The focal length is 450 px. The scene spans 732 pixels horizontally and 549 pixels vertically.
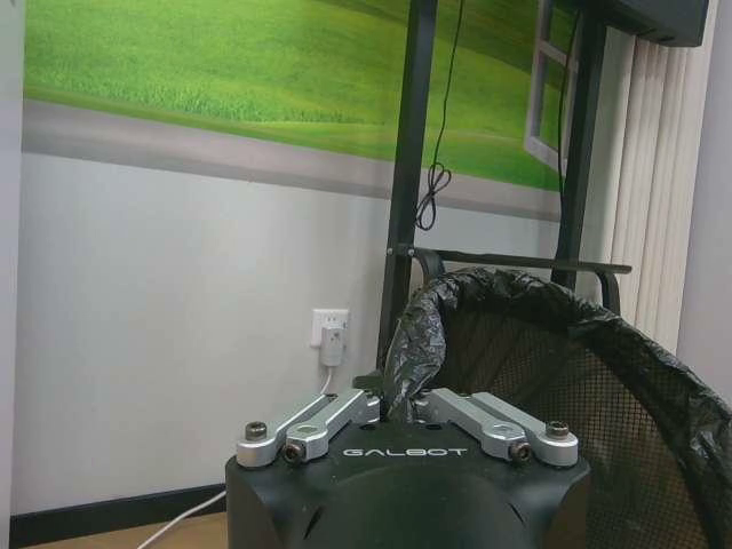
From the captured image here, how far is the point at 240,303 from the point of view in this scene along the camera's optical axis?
92.2 cm

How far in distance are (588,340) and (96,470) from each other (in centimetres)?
91.1

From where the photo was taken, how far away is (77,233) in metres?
0.78

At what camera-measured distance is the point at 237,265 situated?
2.986 ft

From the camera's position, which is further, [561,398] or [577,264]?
[577,264]

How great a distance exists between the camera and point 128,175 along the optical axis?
0.81 metres

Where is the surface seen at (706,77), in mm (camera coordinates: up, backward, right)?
(586, -1282, 973)

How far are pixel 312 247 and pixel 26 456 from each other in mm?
644

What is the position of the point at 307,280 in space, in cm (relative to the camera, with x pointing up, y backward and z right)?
(0.1, -97.8, -13.1)

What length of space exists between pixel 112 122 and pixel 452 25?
781 mm

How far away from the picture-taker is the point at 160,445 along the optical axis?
88.4 centimetres

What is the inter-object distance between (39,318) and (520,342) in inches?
32.51

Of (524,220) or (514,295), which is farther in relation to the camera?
(524,220)

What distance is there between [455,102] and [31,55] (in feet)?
2.77

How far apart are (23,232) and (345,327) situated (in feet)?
2.05

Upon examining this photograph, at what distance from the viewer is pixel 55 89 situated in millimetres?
747

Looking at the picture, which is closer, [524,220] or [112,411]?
[112,411]

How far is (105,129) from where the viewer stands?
784 mm

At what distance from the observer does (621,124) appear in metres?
1.16

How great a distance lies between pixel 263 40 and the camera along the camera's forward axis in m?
0.88

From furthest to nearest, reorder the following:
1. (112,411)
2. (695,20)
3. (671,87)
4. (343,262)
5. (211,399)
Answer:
(671,87) > (695,20) > (343,262) > (211,399) > (112,411)

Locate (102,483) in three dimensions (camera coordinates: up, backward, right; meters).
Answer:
(-0.383, -0.847, -0.503)

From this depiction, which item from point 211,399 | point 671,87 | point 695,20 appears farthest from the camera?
point 671,87
